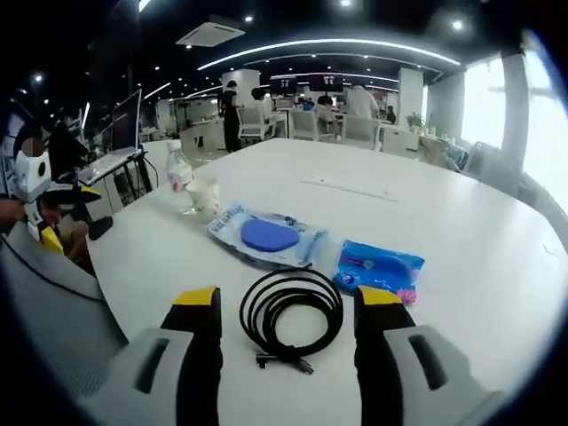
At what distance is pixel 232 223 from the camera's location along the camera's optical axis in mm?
361

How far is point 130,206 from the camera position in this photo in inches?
17.84

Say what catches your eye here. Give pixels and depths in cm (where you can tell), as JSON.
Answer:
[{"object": "cable", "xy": [293, 316]}, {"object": "blue packet", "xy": [381, 266], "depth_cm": 24.1}, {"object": "bottle", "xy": [180, 182], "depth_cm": 36.4}]

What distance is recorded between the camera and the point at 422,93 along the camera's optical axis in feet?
11.354

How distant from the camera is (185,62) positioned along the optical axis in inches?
133.80

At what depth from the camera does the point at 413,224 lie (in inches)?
14.20

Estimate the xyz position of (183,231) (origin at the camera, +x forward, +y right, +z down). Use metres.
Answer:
(0.356, -0.222, 0.047)

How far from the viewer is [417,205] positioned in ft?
1.413

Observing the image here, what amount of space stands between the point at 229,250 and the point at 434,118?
5750mm

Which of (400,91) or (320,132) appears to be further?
(400,91)

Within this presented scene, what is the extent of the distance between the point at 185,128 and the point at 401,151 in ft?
19.284

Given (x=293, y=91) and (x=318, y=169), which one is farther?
(x=293, y=91)

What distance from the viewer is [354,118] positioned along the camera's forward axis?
1.981 m

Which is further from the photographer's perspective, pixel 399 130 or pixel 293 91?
pixel 293 91

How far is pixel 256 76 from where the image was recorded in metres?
4.876

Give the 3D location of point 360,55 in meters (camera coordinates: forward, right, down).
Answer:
(3.397, 1.935, -4.037)

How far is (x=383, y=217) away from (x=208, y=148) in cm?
496.6

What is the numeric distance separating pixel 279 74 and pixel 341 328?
247.87 inches
